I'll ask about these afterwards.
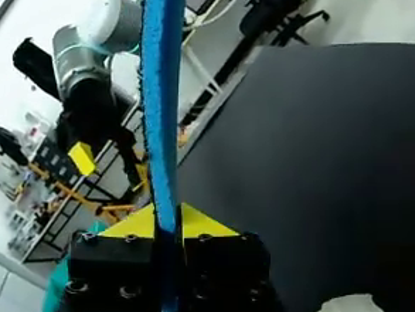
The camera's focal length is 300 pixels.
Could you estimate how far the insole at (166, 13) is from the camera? I'd estimate 0.06 m.
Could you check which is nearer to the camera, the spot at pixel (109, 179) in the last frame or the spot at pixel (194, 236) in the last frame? The spot at pixel (194, 236) in the last frame is closer to the camera.
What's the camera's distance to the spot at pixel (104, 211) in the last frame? I'd estimate 2.76 m.
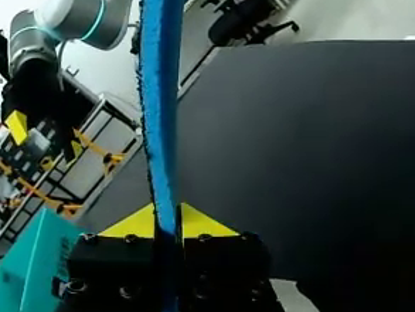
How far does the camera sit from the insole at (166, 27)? Its depth is about 0.06 m.
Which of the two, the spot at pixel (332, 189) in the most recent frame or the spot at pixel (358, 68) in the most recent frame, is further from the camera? Probably the spot at pixel (358, 68) in the most recent frame.
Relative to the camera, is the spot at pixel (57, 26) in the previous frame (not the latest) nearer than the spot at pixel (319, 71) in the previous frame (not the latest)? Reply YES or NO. NO
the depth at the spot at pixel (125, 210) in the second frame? Maybe 0.73 m.
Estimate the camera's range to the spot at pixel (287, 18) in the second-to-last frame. Its depth is about 2.22 m.
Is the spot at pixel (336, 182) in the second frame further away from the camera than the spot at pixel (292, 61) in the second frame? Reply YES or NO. NO
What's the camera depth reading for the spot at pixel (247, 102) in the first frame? Maybe 0.82 m.
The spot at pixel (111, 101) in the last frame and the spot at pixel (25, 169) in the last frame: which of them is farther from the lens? The spot at pixel (111, 101) in the last frame.
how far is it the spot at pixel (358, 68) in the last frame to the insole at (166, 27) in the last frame Estimated: 0.44 m.
